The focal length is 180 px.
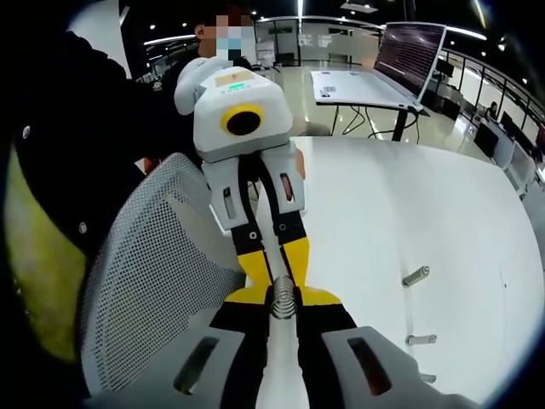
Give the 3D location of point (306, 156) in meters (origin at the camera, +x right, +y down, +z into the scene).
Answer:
(0.064, -0.123, 0.413)

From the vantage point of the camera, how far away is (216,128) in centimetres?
10.4

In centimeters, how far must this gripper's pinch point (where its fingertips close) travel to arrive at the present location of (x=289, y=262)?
2.2

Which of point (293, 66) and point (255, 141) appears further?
point (293, 66)

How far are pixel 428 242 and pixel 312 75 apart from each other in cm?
57.8

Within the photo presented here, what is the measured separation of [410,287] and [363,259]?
0.309 ft

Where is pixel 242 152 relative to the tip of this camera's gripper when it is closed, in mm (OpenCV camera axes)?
(-35, -107, 17)

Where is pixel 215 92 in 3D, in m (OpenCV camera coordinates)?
(-0.039, -0.069, 0.087)

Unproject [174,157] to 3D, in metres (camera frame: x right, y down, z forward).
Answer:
(-0.128, -0.062, 0.187)

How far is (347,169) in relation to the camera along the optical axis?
0.37 meters

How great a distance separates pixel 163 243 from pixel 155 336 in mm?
122

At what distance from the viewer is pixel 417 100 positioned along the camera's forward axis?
10.17 inches

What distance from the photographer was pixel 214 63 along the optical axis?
0.321 ft

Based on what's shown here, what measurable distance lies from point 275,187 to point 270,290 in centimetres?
8.0

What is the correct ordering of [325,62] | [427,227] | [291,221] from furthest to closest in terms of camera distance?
[325,62]
[427,227]
[291,221]

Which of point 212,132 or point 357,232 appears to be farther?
point 357,232

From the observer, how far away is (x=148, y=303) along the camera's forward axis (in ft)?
0.47

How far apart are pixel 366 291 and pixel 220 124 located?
10.21 inches

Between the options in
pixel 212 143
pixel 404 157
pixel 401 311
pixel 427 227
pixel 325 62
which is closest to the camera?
pixel 212 143

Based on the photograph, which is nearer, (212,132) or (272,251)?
(212,132)

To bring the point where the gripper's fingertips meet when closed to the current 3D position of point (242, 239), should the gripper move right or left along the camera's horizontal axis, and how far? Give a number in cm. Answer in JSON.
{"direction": "left", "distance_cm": 3.3}

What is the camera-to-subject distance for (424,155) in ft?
1.29

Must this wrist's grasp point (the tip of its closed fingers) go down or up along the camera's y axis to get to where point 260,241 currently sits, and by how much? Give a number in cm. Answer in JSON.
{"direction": "up", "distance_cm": 3.6}

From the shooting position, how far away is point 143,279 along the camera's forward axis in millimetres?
147

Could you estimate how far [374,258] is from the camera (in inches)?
9.56

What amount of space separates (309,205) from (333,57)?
622.7 centimetres

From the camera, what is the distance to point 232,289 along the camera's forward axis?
0.844 feet
